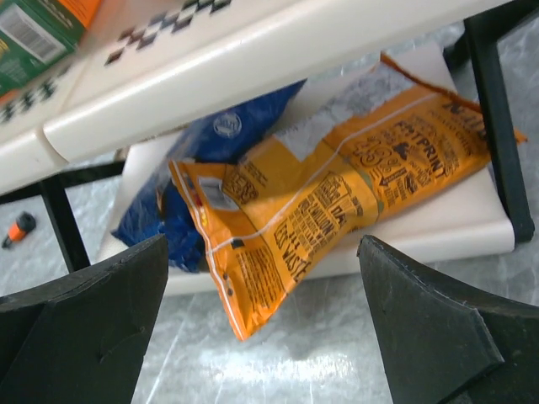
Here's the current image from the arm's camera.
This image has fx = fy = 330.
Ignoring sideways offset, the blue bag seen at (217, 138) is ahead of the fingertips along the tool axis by 17.7 cm.
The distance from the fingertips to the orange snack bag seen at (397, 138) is 16.3 cm.
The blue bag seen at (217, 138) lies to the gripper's left.
